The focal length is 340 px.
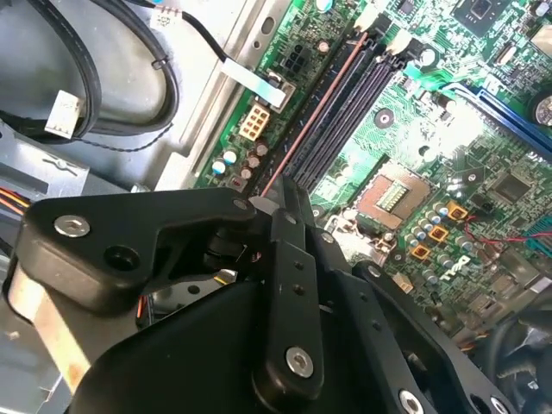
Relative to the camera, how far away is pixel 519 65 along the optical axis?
0.19m

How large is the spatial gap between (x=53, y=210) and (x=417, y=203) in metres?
0.21

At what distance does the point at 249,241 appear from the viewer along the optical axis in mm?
110

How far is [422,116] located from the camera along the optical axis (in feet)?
0.67

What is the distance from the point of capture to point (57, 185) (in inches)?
6.87

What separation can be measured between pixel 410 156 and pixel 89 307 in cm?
20.0

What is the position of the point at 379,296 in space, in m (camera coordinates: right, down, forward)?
(0.032, 0.028, 0.105)

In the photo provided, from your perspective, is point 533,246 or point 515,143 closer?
point 515,143

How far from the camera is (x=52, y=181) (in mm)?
173

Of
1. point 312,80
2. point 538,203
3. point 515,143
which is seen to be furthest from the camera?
point 538,203

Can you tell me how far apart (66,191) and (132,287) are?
0.14 metres

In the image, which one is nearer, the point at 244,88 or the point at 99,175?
the point at 244,88

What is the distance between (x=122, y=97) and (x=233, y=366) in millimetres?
197

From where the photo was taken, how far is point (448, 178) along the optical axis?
223 millimetres

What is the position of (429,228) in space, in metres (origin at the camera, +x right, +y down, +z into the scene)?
(0.106, 0.015, 0.232)

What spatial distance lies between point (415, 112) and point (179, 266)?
0.17m

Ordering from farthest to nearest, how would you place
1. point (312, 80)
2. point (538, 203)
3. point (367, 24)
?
1. point (538, 203)
2. point (312, 80)
3. point (367, 24)

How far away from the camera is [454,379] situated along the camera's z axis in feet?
0.27

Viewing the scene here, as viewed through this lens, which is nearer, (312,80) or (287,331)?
(287,331)

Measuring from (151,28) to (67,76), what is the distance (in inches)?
2.36

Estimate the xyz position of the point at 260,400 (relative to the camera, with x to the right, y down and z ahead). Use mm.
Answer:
(-3, 34, 60)

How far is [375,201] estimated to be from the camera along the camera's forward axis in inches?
8.96

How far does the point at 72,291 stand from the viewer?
6.4 cm
